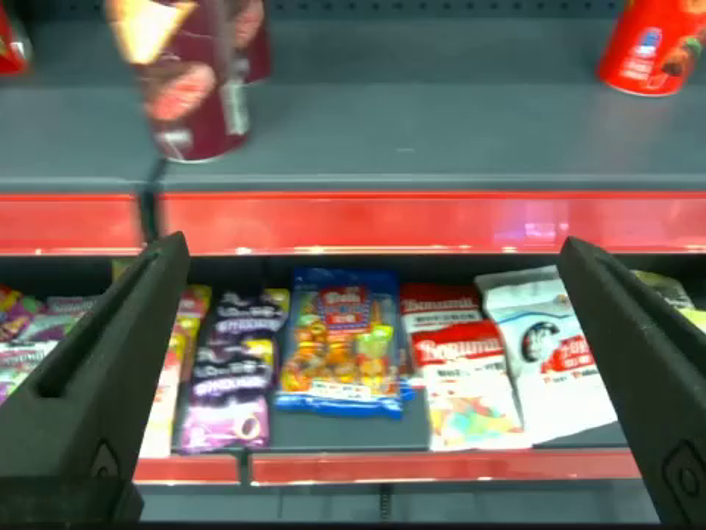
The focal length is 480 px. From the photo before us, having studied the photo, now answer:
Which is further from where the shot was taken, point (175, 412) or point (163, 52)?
point (175, 412)

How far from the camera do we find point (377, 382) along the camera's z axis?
24.83 inches

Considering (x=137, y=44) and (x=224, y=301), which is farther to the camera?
(x=224, y=301)

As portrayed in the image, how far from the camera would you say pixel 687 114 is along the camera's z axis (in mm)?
376

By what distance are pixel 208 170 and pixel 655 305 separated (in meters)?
0.274

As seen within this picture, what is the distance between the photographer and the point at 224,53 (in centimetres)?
29.0

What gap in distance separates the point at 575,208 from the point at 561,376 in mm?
407

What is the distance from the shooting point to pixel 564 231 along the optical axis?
0.310 m

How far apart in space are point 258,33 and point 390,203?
0.635ft

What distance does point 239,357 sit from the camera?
0.671 metres

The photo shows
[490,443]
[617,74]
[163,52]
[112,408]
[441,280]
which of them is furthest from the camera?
[441,280]

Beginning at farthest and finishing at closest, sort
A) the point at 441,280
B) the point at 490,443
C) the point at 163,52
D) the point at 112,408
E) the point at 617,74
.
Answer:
the point at 441,280
the point at 490,443
the point at 617,74
the point at 163,52
the point at 112,408

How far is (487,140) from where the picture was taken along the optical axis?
0.345m

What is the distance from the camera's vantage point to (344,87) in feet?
1.319

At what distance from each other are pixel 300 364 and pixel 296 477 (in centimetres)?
14.1

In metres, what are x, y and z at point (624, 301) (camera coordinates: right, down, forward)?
(0.059, 0.008, 0.105)

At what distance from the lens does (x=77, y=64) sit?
0.427 metres

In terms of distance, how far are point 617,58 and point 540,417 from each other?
0.431 m

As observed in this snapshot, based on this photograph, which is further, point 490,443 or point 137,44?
point 490,443

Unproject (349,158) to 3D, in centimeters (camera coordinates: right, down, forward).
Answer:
(-0.2, -7.2, 32.6)

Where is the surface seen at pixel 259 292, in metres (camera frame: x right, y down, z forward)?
(-0.143, 0.043, 0.741)

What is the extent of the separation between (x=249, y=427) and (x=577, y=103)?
1.655 feet

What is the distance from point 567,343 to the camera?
0.663 metres
